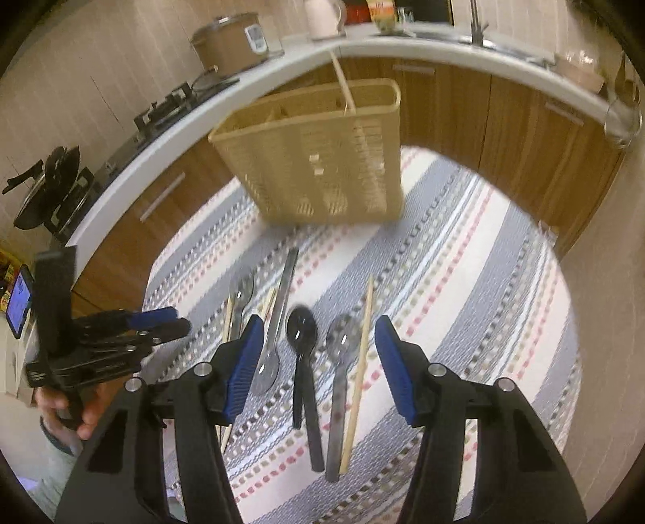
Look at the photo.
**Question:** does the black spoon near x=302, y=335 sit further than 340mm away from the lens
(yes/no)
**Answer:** no

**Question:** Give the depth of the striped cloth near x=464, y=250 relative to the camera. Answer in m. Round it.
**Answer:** About 0.24m.

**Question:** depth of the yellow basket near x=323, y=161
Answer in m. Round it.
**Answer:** Roughly 0.22m from the viewpoint.

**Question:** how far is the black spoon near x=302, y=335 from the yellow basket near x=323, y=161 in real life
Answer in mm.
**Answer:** My estimate is 164mm.

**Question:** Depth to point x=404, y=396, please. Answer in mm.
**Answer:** Around 75mm.

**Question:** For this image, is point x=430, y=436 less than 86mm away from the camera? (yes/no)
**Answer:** yes

